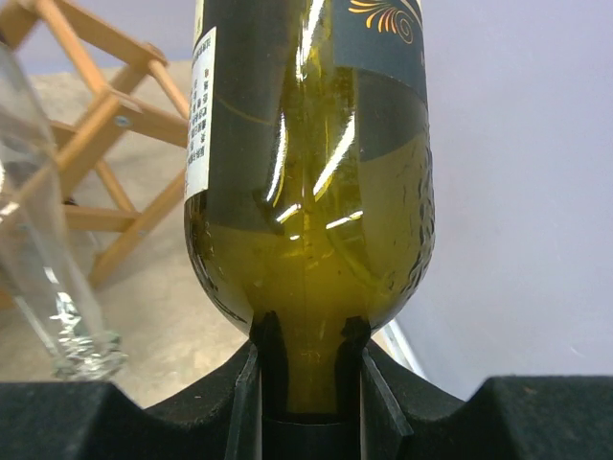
> Which is closer to where the photo was taken from, pixel [294, 209] or pixel [581, 138]?
pixel [294, 209]
> Depth estimate for the rack at [110, 115], please. Use millimetres. Just the number.
248
> Next, the distance between the rack at [110, 115] and the bottle at [316, 192]. Use millimetres. Just the number.
199
> I'm checking: pixel [278, 93] further than 43mm from the camera? Answer yes or no.
Yes.
> In three-dimensional space, how far apart are pixel [581, 138] and pixel [210, 110], in millimetres? Just the number.
277
